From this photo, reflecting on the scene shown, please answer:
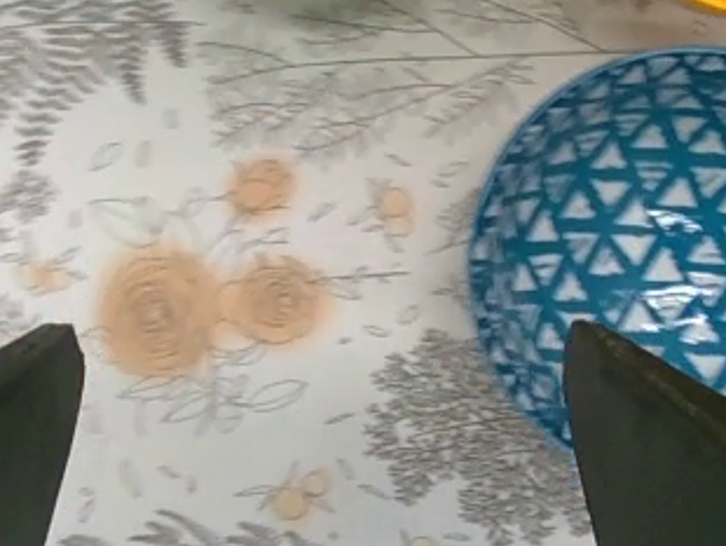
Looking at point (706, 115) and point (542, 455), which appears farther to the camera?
point (542, 455)

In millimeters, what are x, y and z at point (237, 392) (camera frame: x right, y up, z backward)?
(-42, -40, -312)

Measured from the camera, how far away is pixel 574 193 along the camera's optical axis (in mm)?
285

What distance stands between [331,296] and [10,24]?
0.484 ft

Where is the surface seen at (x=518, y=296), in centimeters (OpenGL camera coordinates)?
(4.7, -0.7, -28.0)

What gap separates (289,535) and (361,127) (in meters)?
0.139

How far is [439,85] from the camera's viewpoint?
30.4 cm

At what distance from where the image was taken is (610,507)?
128 mm

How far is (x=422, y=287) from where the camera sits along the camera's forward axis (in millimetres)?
307

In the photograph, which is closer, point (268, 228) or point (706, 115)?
point (706, 115)

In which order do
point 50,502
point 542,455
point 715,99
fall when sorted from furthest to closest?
point 542,455
point 715,99
point 50,502

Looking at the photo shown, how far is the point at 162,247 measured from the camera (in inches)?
12.30

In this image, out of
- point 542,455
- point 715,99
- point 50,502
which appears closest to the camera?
point 50,502

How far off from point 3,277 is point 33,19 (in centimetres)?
9.1

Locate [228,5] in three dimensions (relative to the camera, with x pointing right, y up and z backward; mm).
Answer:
(-46, 91, -308)

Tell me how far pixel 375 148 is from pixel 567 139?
6.6 centimetres

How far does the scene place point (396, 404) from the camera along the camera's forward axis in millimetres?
308

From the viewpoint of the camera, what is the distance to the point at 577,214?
0.288 meters

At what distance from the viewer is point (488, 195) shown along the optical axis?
9.66 inches

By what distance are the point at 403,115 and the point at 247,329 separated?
8.9cm

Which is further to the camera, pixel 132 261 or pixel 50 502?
pixel 132 261

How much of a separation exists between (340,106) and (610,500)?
20.3 centimetres

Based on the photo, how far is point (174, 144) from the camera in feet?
1.020
